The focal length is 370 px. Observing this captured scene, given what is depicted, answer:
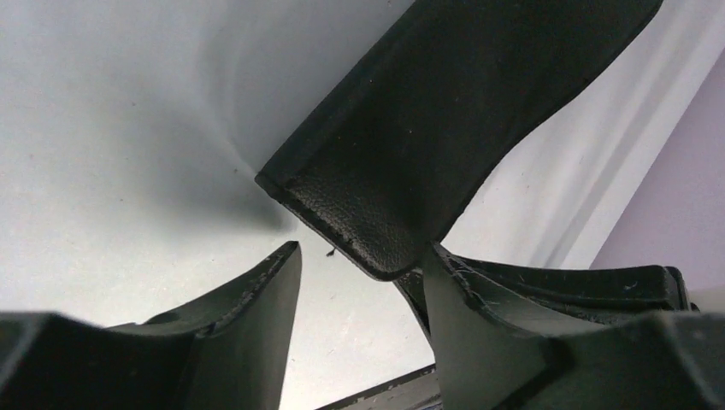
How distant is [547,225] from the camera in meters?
0.389

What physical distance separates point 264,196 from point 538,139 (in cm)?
22.3

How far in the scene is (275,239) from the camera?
15.2 centimetres

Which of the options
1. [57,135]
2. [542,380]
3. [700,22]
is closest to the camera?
[542,380]

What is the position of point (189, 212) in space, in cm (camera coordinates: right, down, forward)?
(-5.9, 0.2, 12.2)

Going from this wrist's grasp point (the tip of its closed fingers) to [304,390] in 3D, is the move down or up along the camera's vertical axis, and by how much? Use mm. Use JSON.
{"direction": "down", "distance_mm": 92}

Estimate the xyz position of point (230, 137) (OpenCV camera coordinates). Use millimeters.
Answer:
(-44, -22, 120)

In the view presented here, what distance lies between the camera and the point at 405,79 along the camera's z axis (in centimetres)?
13.7

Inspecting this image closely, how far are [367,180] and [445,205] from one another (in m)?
0.049

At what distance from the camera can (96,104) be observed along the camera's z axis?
93mm

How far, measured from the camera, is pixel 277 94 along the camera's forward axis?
0.407ft

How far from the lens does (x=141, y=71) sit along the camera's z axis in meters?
0.096

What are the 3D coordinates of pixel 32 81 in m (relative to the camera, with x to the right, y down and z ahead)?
(-0.076, -0.028, 0.083)

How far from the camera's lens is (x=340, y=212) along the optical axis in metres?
0.134

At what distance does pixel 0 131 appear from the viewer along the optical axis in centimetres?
8.4

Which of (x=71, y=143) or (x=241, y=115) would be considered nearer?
(x=71, y=143)

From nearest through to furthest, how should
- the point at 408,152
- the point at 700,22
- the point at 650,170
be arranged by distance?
1. the point at 408,152
2. the point at 700,22
3. the point at 650,170

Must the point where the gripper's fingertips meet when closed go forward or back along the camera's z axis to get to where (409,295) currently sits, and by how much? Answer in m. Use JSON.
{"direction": "forward", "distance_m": 0.039}

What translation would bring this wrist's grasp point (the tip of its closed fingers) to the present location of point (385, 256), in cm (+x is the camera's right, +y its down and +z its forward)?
(1.0, 0.3, 0.6)

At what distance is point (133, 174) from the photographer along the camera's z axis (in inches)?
4.17

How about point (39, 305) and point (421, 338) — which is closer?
point (39, 305)

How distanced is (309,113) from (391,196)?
0.045 meters

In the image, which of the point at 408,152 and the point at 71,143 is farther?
the point at 408,152

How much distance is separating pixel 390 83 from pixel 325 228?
5.8 centimetres

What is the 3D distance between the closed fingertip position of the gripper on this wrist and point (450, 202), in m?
0.052

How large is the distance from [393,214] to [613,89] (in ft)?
1.005

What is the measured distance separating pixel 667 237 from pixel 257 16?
766mm
